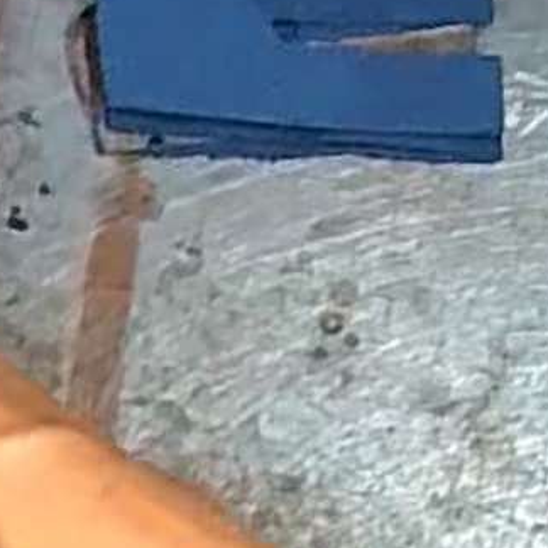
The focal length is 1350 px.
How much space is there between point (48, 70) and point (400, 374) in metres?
0.166

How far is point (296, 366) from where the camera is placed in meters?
0.436

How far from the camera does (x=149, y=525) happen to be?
0.257 m

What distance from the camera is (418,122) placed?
465mm

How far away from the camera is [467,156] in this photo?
46.6 cm

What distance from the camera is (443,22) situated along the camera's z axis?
1.583ft

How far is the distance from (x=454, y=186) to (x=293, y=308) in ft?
0.235

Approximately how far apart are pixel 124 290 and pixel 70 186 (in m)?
0.044

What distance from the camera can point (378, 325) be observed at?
1.451 feet

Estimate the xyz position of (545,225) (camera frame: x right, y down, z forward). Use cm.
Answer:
(9.3, -1.6, 45.6)

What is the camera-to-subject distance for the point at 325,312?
444 mm

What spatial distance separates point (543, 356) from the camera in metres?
0.436

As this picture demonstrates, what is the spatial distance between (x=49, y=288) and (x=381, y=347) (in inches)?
4.27

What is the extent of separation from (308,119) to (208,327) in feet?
0.268

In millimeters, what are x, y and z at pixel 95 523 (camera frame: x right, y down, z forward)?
(-32, 46, 254)

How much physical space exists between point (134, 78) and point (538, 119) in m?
0.143

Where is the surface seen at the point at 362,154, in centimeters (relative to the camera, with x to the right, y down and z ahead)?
(3.1, -4.1, 46.6)

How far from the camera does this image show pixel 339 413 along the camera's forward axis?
1.414 feet
